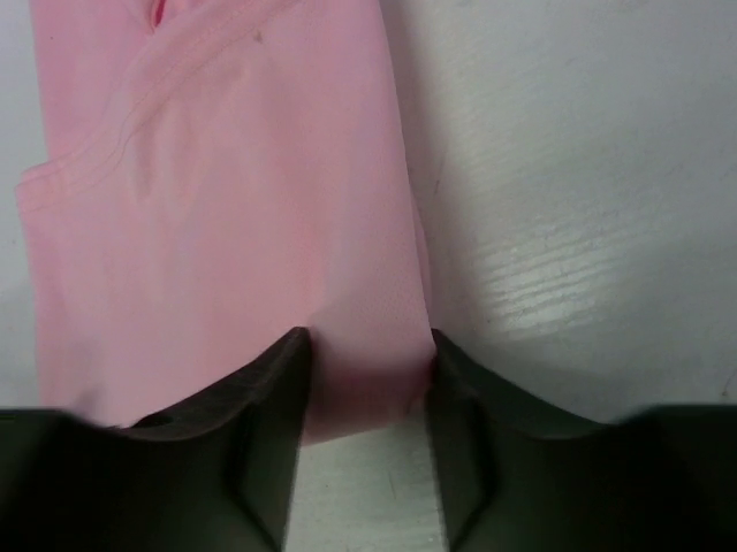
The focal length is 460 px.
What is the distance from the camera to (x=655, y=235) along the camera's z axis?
12.2 centimetres

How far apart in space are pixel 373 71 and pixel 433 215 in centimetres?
5.4

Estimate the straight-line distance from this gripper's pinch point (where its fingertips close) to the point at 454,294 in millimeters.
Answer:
34

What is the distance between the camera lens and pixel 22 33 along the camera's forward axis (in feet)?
1.03

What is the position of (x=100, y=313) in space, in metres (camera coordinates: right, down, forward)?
(-0.140, 0.020, 0.236)

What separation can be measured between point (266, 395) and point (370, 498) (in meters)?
0.09

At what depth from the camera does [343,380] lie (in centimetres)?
14.1

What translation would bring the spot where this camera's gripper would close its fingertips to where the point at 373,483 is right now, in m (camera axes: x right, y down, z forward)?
(0.006, 0.056, 0.011)

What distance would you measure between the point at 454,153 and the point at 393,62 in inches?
1.75

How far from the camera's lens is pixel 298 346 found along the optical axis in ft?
0.43

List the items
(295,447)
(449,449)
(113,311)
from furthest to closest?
(113,311)
(295,447)
(449,449)

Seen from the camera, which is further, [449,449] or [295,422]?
[295,422]

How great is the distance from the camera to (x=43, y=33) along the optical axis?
0.967 feet

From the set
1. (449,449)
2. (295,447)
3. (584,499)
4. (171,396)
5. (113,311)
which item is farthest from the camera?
(113,311)

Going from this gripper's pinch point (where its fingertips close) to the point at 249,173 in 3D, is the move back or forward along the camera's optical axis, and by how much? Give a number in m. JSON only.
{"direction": "forward", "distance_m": 0.031}

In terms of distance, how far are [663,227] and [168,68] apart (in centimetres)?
20.7

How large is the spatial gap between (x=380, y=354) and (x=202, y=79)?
14.6 cm

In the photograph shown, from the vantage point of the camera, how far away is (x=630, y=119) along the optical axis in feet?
0.42

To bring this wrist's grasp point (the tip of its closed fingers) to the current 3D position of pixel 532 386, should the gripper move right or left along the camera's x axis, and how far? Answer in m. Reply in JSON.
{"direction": "right", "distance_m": 0.053}

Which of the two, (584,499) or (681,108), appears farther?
(681,108)

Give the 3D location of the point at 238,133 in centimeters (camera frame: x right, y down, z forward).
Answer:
(-5.2, -5.7, 18.4)

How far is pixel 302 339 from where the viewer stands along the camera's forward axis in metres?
0.14

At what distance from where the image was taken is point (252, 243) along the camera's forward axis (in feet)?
0.59

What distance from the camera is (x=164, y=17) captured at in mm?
215

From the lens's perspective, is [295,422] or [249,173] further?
[249,173]

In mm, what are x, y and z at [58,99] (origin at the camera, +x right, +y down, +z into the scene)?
(-192, -109, 279)

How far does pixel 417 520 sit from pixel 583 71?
152mm
